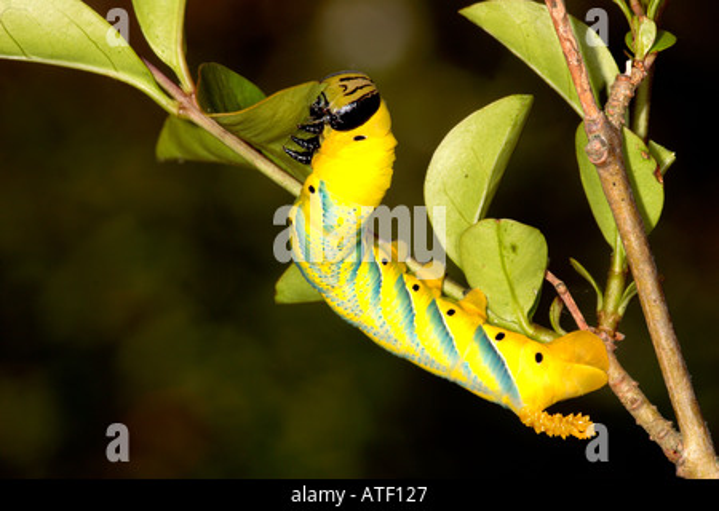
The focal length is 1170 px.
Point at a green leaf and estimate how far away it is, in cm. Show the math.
Location: (472, 168)
Opposite edges: (438, 238), (508, 96)
Apparent size = sqrt((508 - 438)**2 + (238 - 96)**2) = 158 px
Real size ~ 3.8 cm
Distance = focal length * real size / apparent size = 1170 * 3.8 / 158 = 28.1 cm
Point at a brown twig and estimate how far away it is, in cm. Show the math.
Location: (627, 385)
Opposite edges: (548, 272), (678, 460)
Apparent size = sqrt((678 - 548)**2 + (460 - 272)**2) = 229 px
Real size ~ 5.0 cm
Distance = focal length * real size / apparent size = 1170 * 5.0 / 229 = 25.5 cm
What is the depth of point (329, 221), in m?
0.307
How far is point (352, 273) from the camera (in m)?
0.319
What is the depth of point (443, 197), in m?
0.283
